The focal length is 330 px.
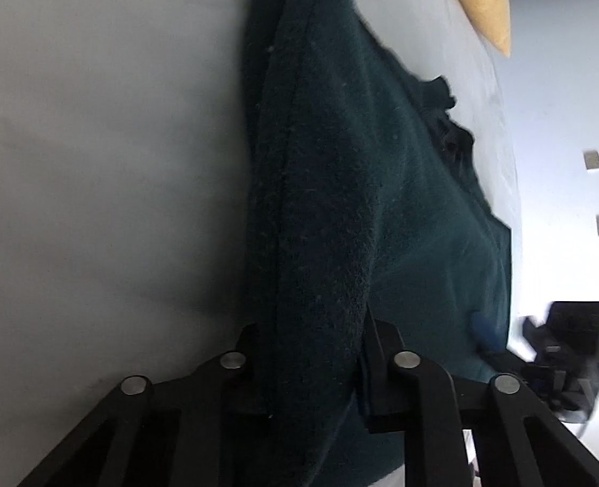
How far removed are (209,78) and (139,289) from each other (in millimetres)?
74

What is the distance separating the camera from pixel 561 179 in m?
1.22

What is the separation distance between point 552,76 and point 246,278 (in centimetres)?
202.1

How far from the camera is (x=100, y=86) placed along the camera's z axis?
7.5 centimetres

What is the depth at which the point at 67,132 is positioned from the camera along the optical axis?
0.07 meters

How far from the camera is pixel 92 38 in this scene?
0.230 feet

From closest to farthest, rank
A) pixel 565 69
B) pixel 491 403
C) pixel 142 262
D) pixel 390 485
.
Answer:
pixel 491 403
pixel 142 262
pixel 390 485
pixel 565 69

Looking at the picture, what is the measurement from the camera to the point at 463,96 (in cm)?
40.7

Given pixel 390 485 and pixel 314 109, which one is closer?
pixel 314 109

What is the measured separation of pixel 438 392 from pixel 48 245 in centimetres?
10.2

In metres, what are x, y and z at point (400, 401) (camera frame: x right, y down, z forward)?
(0.025, 0.040, 0.074)

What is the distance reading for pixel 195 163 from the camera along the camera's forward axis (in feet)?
0.34

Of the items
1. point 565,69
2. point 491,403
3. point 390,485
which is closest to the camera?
point 491,403

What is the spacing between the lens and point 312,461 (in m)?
0.08

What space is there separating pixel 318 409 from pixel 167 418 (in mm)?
39

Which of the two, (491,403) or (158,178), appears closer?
(491,403)

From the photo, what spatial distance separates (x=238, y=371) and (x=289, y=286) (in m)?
0.03

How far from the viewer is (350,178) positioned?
3.68 inches

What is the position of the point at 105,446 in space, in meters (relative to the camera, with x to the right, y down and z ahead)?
(-0.046, 0.049, 0.058)

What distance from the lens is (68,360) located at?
0.227ft

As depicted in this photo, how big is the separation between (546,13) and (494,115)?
1.69m

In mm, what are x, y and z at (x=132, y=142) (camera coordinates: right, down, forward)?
(-49, -28, 85)
